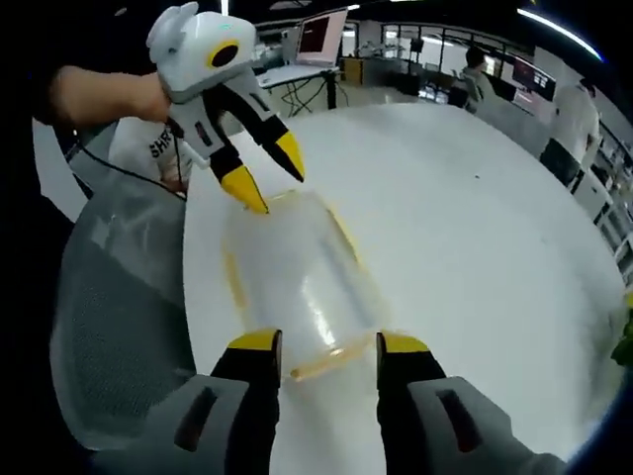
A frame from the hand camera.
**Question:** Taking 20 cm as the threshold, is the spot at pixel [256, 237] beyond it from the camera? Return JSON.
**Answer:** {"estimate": true}

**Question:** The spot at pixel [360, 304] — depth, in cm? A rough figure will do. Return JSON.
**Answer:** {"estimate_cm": 22}

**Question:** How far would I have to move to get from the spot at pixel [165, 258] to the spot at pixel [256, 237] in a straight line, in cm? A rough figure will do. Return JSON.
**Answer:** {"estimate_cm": 17}

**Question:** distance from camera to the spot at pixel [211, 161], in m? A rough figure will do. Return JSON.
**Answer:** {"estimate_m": 0.14}

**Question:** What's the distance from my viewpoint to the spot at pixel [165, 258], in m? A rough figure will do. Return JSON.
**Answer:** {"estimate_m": 0.27}

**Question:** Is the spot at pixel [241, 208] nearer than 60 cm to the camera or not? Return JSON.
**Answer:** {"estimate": true}

